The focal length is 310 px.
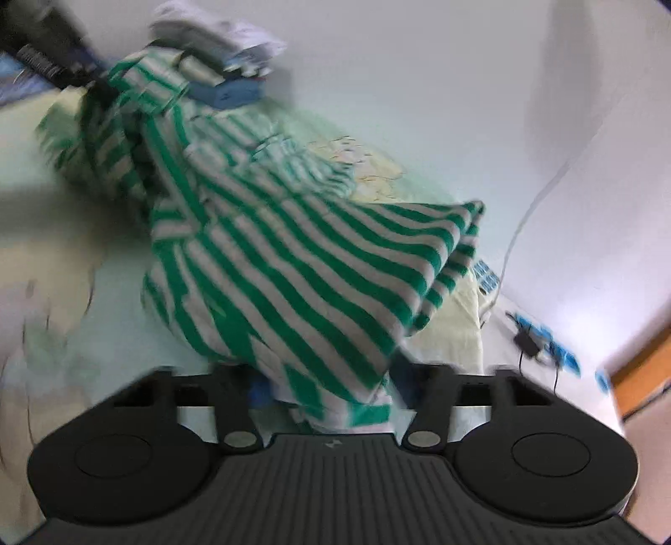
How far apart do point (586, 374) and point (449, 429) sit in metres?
0.950

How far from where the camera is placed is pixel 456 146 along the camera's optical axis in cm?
59.6

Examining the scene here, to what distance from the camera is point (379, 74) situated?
55.5cm

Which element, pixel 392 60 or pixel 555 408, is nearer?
pixel 555 408

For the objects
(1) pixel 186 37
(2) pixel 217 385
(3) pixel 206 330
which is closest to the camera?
(2) pixel 217 385

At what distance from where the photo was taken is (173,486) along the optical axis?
1.66 inches

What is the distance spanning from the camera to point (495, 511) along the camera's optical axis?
3.7cm

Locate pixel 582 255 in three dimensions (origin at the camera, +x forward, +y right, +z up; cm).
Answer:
(62.5, 64.4, 4.9)

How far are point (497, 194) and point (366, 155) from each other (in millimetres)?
315

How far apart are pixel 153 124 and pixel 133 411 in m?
0.183

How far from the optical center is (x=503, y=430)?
5.7cm

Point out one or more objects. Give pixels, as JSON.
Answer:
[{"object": "striped garment", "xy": [294, 268]}]

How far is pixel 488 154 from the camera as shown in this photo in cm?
58.4

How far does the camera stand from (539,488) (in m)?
0.039

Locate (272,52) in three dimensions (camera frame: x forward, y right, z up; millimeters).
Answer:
(504, -123, 444)

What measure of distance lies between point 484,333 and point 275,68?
28.18 inches

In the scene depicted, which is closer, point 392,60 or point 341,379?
point 341,379

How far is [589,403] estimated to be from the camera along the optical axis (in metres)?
0.556
